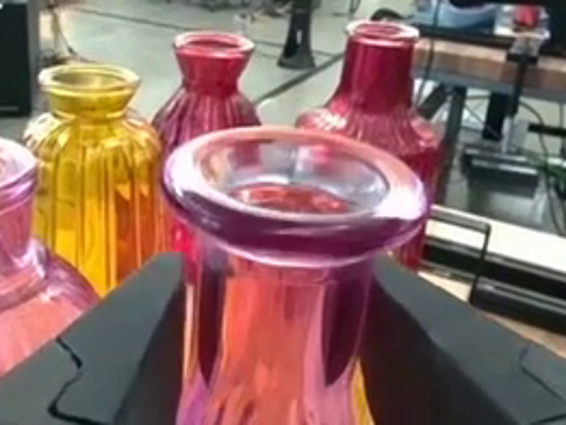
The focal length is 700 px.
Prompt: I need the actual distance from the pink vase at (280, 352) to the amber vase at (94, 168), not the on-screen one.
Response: 15.8 centimetres

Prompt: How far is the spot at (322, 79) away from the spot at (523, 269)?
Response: 384.4 centimetres

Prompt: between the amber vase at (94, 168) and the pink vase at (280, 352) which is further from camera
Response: the amber vase

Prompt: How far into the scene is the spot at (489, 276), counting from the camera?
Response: 64.4 centimetres

